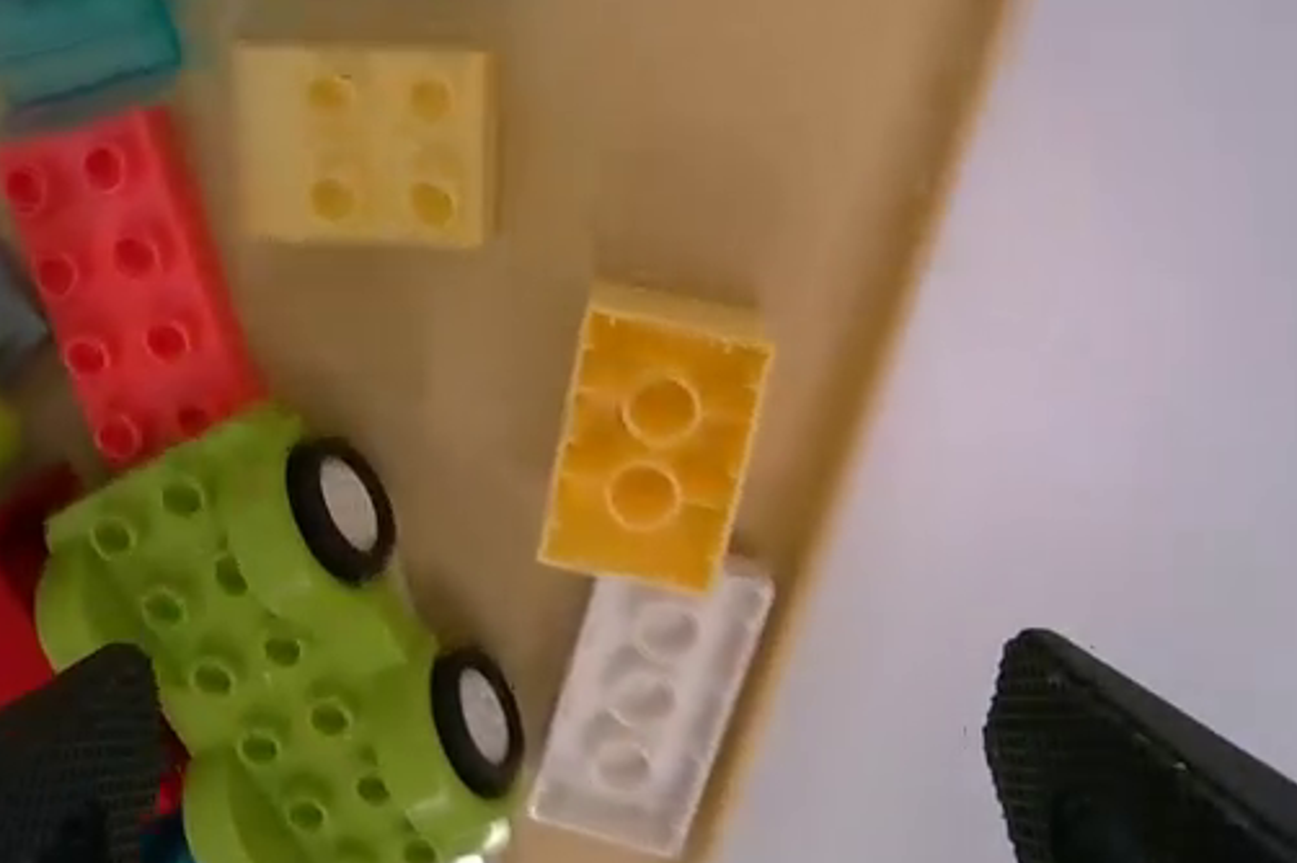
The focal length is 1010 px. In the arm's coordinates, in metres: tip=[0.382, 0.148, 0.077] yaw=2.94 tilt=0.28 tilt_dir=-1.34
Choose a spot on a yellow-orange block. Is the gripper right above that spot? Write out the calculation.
Yellow-orange block: at (657, 432)
Where the gripper would land: (635, 438)
Offset right in the image ≈ 0.004 m
Offset up in the image ≈ 0.002 m
Image right, in the arm's axes = (cos(yaw), sin(yaw)) = (cos(2.94), sin(2.94)) = (-0.980, 0.200)
Image up, in the arm's axes = (-sin(yaw), cos(yaw)) = (-0.200, -0.980)
Move = offset right × image right + offset up × image up = 0.004 × (-0.980, 0.200) + 0.002 × (-0.200, -0.980) = (-0.004, -0.001) m
New position = tip + move = (0.382, 0.148) + (-0.004, -0.001) = (0.378, 0.147) m
Distance to move = √((-0.004)² + (-0.001)²) = 0.004 m
Lined up (within 0.02 m)? 0.004 < 0.02, so yes
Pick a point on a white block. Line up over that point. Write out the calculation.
White block: at (654, 709)
Where the gripper would land: (635, 438)
Offset right in the image ≈ 0.003 m
Offset up in the image ≈ -0.059 m
Image right, in the arm's axes = (cos(yaw), sin(yaw)) = (cos(2.94), sin(2.94)) = (-0.980, 0.200)
Image up, in the arm's axes = (-sin(yaw), cos(yaw)) = (-0.200, -0.980)
Move = offset right × image right + offset up × image up = 0.003 × (-0.980, 0.200) + (-0.059) × (-0.200, -0.980) = (0.009, 0.058) m
New position = tip + move = (0.382, 0.148) + (0.009, 0.058) = (0.391, 0.206) m
Distance to move = √(0.009² + 0.058²) = 0.059 m
Lined up to begin with (within 0.02 m)? 0.059 ≥ 0.02, so no
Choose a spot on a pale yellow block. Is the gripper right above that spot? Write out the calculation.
Pale yellow block: at (363, 148)
Where the gripper would land: (635, 438)
Offset right in the image ≈ -0.045 m
Offset up in the image ≈ 0.049 m
Image right, in the arm's axes = (cos(yaw), sin(yaw)) = (cos(2.94), sin(2.94)) = (-0.980, 0.200)
Image up, in the arm's axes = (-sin(yaw), cos(yaw)) = (-0.200, -0.980)
Move = offset right × image right + offset up × image up = -0.045 × (-0.980, 0.200) + 0.049 × (-0.200, -0.980) = (0.034, -0.057) m
New position = tip + move = (0.382, 0.148) + (0.034, -0.057) = (0.416, 0.091) m
Distance to move = √(0.034² + (-0.057)²) = 0.066 m
Lined up (within 0.02 m)? 0.066 ≥ 0.02, so no
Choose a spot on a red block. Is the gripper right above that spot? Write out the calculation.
Red block: at (127, 280)
Where the gripper would land: (635, 438)
Offset right in the image ≈ -0.092 m
Offset up in the image ≈ 0.026 m
Image right, in the arm's axes = (cos(yaw), sin(yaw)) = (cos(2.94), sin(2.94)) = (-0.980, 0.200)
Image up, in the arm's axes = (-sin(yaw), cos(yaw)) = (-0.200, -0.980)
Move = offset right × image right + offset up × image up = -0.092 × (-0.980, 0.200) + 0.026 × (-0.200, -0.980) = (0.085, -0.044) m
New position = tip + move = (0.382, 0.148) + (0.085, -0.044) = (0.467, 0.104) m
Distance to move = √(0.085² + (-0.044)²) = 0.096 m
Lined up (within 0.02 m)? 0.096 ≥ 0.02, so no
